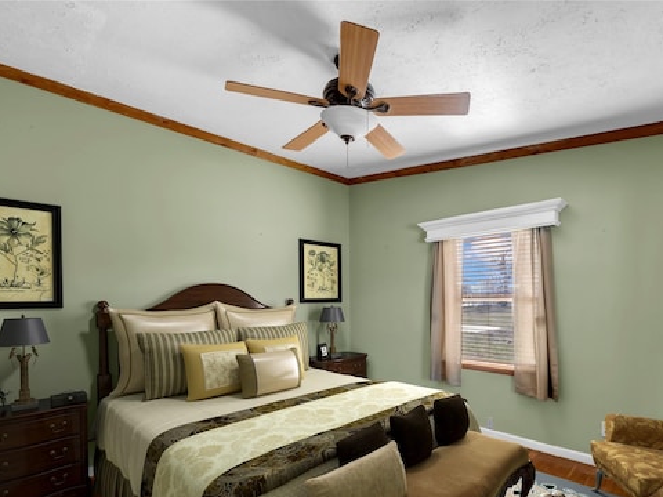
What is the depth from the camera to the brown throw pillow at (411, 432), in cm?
210.9
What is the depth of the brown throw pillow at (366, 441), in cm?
189.4
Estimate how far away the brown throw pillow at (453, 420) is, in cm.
239.6
